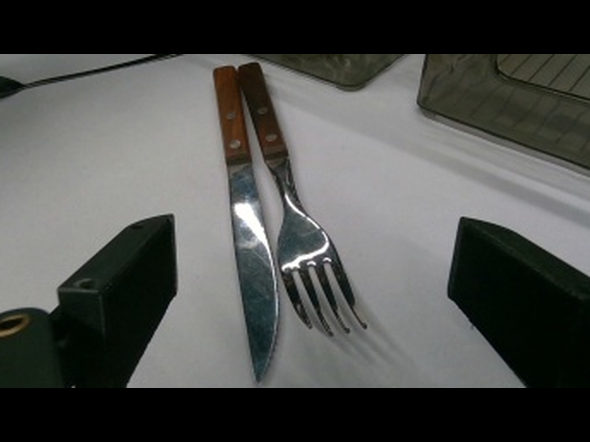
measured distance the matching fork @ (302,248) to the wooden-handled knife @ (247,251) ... 2.3 centimeters.
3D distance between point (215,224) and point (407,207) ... 8.6 centimeters.
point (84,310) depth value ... 6.0 centimeters.
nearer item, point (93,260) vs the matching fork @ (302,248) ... Point (93,260).
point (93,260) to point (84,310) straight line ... 1.2 centimeters.
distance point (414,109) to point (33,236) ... 21.1 centimeters.
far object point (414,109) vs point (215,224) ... Point (414,109).
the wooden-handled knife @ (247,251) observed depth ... 15.5 centimeters.
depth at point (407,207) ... 16.5 centimeters.
